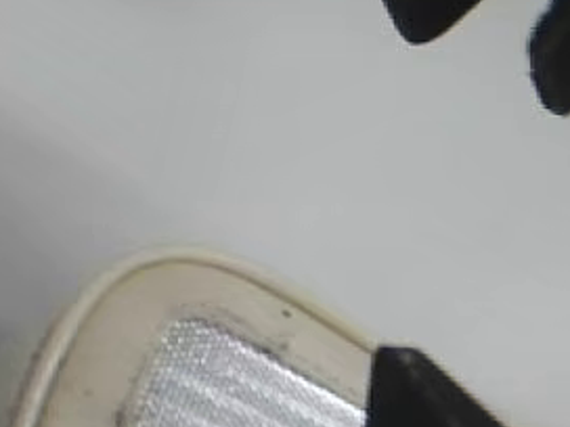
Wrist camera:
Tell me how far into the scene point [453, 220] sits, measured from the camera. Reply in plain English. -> 17 in or so.
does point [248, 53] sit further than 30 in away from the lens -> no
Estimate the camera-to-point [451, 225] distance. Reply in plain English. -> Depth: 17 in.
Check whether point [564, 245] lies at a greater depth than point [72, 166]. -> yes
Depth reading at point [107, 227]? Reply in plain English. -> Roughly 15 in.
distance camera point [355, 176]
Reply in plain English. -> It's 17 in away.
